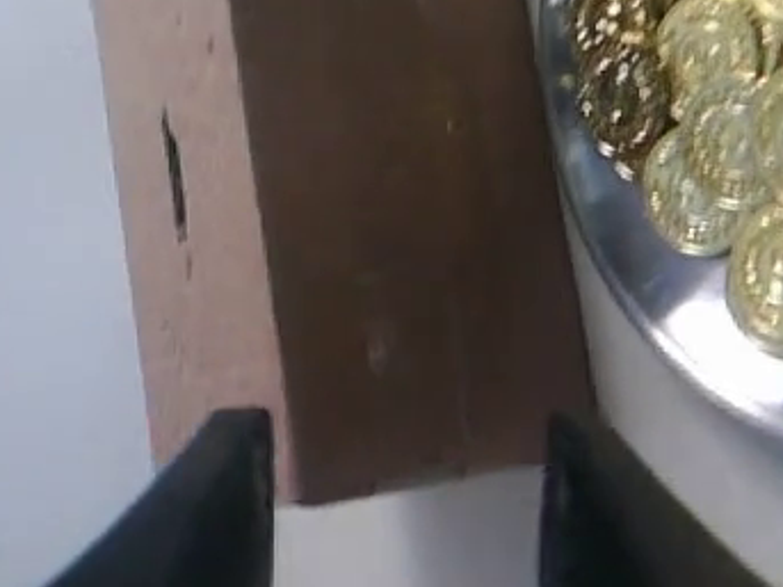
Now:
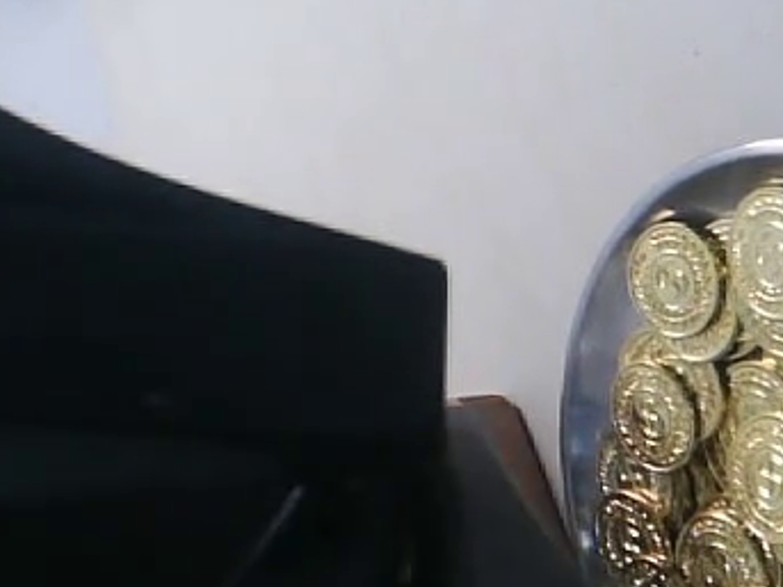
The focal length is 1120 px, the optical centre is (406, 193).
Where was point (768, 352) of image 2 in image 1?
out of view
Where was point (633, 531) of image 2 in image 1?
[613, 8]
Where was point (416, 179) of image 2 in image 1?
out of view
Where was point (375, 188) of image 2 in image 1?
out of view
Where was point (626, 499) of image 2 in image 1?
out of view
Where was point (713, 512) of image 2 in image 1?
out of view
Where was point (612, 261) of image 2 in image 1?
out of view
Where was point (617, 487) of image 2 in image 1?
out of view
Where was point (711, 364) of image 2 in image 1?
out of view
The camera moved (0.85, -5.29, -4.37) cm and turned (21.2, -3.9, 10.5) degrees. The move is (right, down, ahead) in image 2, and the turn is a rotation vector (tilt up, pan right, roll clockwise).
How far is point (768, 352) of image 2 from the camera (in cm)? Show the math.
In image 1: out of view, so can't triangulate
Depth by eye ≈ 31.0 cm
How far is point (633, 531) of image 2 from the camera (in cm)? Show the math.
In image 1: (613, 8)
Lens distortion: small
With the camera's turn undone = (613, 8) rotated by (-21.2, 3.9, -10.5) degrees = (694, 383)
Disparity in y = 383 - 531 = -148 px
Pixels from centre = 383 - 193 = 190 px
Depth = (focal length · move down - pixels from centre · move ahead) / disparity = (1120 · (-5.29) - 190 · (-4.37)) / (-148) = (-5924.8 - (-830.3)) / (-148) = -5094.5 / (-148) = 34.4 cm
